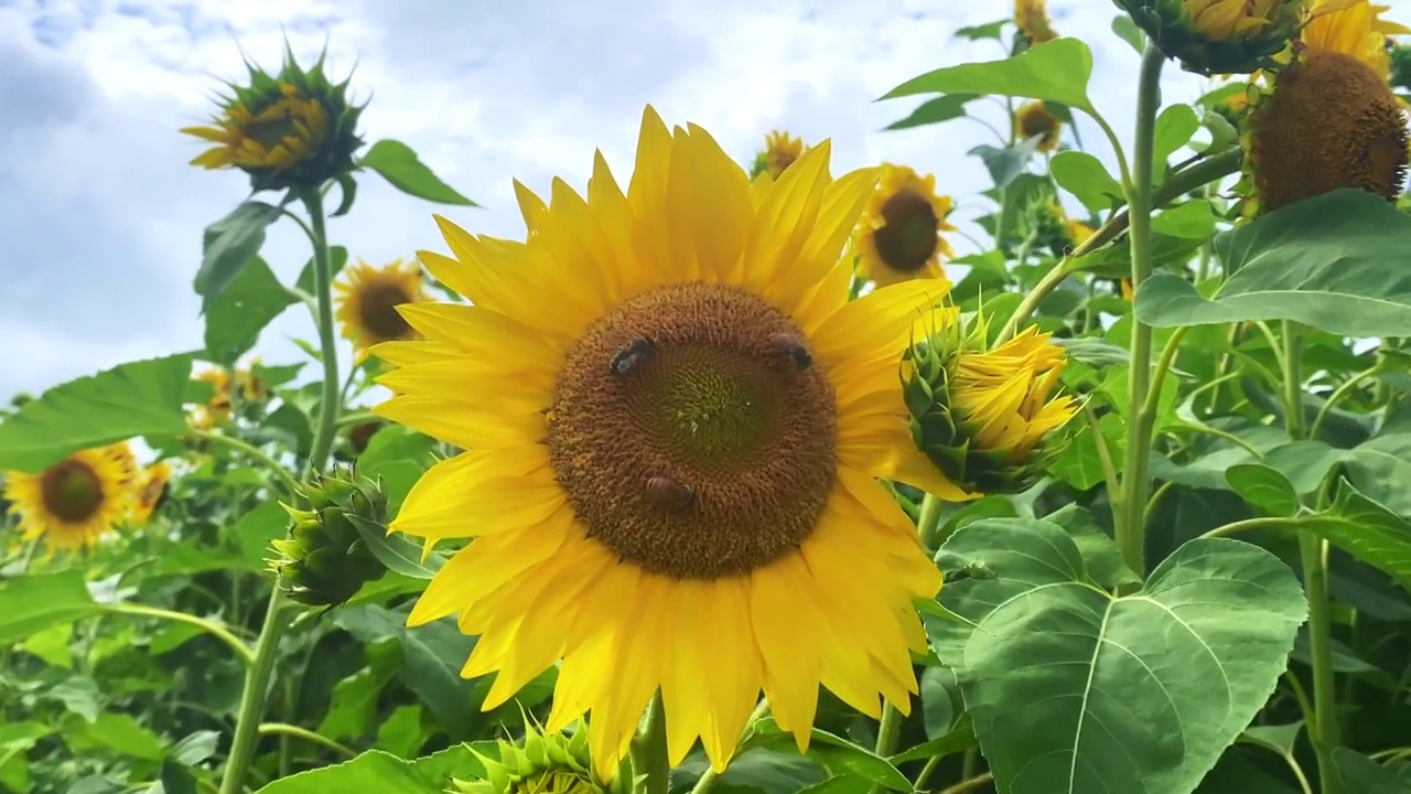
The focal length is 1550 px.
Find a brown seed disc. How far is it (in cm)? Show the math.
Position in the image: (695, 431)
Edge pixels: (635, 298), (754, 567)
Size in the image = sqrt((754 - 635)^2 + (567 - 298)^2) = 294 px
True size ≈ 9.5 cm
Distance from the camera = focal length * true size / size in the image = 1550 * 9.5 / 294 = 50.1 cm
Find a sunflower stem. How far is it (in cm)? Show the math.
Position in the image: (1140, 328)
Edge pixels: (1137, 569), (1149, 44)
Size in the image = sqrt((1149 - 1137)^2 + (569 - 44)^2) = 525 px
True size ≈ 20.0 cm
Distance from the camera = focal length * true size / size in the image = 1550 * 20.0 / 525 = 59.0 cm
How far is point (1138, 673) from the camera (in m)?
0.47
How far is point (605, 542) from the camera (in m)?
0.50
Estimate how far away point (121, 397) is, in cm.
81.3
